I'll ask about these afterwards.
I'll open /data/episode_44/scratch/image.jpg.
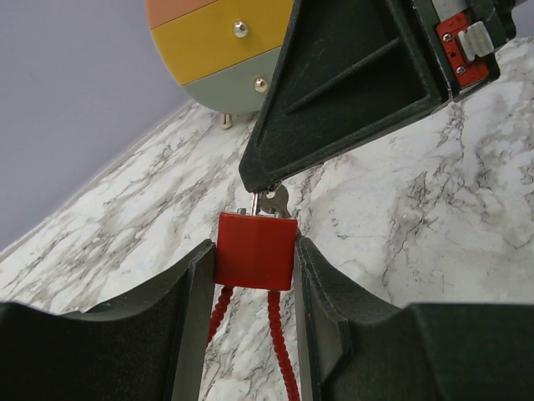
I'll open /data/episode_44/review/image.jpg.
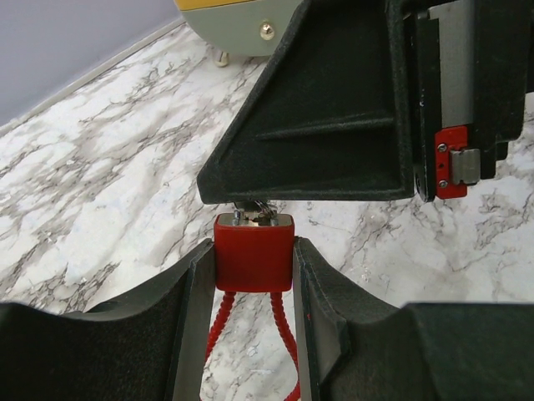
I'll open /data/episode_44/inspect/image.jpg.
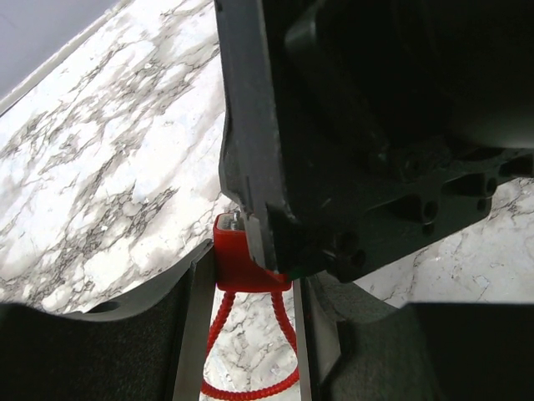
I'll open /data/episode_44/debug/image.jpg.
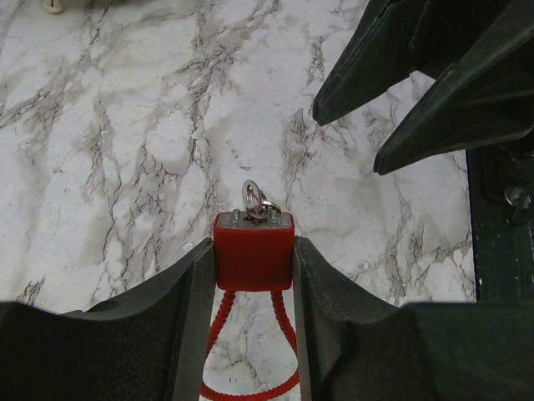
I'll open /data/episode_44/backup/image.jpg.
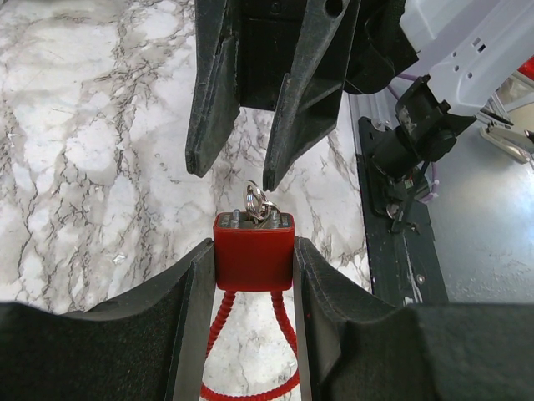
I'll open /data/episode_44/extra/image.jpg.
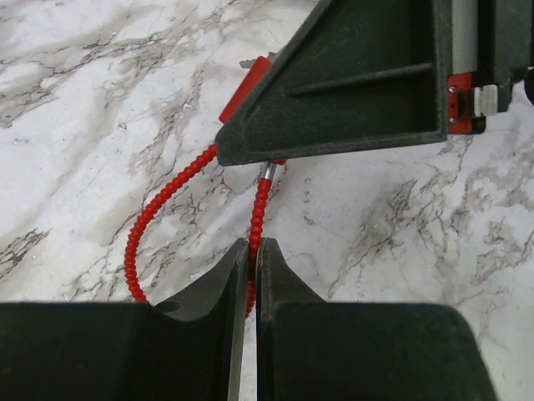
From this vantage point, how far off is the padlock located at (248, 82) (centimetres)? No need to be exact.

13 cm

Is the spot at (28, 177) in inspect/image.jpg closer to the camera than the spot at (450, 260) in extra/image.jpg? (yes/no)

no

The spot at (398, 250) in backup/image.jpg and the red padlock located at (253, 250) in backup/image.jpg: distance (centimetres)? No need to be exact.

36 cm

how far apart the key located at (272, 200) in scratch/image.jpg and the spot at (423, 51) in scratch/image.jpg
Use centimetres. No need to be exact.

9 cm

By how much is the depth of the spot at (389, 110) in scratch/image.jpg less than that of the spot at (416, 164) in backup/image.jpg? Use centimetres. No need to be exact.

35 cm

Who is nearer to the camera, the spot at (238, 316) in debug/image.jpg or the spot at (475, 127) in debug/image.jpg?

the spot at (475, 127) in debug/image.jpg

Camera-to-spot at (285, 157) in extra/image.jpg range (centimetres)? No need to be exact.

13 cm

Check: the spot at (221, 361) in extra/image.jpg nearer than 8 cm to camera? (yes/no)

yes

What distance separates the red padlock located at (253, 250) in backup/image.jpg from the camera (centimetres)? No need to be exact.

13 cm

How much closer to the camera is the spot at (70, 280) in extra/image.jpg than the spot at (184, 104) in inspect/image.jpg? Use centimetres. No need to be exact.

12 cm

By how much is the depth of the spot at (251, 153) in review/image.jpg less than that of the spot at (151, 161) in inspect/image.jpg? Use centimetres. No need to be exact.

22 cm

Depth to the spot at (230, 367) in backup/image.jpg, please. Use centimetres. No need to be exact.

28 cm

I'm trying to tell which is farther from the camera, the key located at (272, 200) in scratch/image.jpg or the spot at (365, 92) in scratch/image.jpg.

the key located at (272, 200) in scratch/image.jpg

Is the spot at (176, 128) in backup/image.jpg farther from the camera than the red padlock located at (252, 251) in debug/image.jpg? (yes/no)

yes

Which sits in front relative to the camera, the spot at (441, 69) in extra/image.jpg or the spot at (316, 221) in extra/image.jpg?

the spot at (441, 69) in extra/image.jpg

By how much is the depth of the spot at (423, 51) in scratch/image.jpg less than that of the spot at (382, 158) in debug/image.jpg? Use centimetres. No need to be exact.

4 cm

